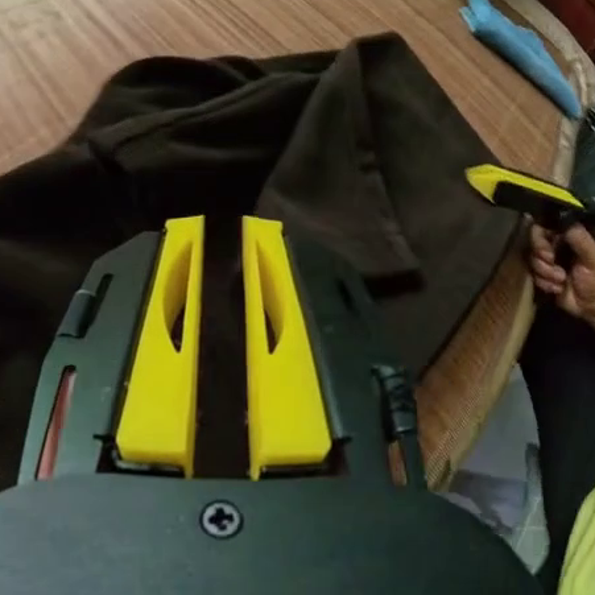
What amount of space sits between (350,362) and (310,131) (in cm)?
23.3

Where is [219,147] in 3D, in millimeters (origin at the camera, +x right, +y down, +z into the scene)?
(-49, -98, 227)

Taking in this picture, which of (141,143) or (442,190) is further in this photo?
(442,190)

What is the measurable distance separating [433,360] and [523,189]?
19.8 cm

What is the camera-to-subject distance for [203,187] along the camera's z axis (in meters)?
0.222

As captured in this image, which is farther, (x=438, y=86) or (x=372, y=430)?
(x=438, y=86)

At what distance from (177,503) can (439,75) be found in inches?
24.36

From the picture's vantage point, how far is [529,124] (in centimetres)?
58.3

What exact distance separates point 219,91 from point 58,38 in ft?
0.561

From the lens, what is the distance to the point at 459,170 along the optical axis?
0.365 meters

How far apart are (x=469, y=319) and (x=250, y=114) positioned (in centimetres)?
26.2

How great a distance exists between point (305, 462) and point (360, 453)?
1.1cm

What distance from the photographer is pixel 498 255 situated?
319mm

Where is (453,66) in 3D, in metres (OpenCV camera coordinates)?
(0.283, -0.369, 0.532)

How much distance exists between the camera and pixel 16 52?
21.3cm

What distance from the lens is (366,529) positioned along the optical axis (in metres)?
0.054

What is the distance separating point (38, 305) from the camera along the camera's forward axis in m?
0.167

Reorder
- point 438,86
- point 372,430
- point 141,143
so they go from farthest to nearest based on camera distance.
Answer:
1. point 438,86
2. point 141,143
3. point 372,430

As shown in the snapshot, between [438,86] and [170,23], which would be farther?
[438,86]

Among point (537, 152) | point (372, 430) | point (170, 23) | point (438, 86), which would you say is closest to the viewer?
point (372, 430)

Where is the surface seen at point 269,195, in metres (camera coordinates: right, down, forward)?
(-0.018, -0.069, 0.250)

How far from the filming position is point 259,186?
0.252 meters

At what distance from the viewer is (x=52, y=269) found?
177 mm
